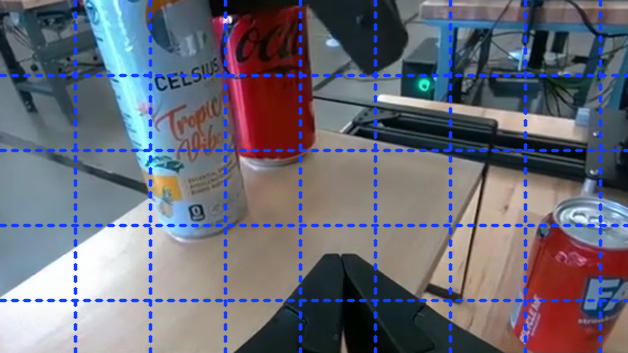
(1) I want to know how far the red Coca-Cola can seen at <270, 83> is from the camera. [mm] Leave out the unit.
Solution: 281
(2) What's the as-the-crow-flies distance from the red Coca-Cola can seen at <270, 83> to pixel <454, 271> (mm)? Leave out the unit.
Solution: 265
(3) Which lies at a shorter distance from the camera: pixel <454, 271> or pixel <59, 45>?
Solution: pixel <454, 271>
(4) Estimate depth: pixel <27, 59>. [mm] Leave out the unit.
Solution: 3356
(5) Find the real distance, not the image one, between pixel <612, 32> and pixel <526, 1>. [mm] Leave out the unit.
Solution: 268
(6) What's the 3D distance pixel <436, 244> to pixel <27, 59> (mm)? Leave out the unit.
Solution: 4066
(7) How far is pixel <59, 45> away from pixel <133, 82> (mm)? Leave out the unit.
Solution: 3326
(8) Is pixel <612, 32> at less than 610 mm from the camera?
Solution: no
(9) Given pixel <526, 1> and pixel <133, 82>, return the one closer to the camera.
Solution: pixel <133, 82>
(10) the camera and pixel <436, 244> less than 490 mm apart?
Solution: yes
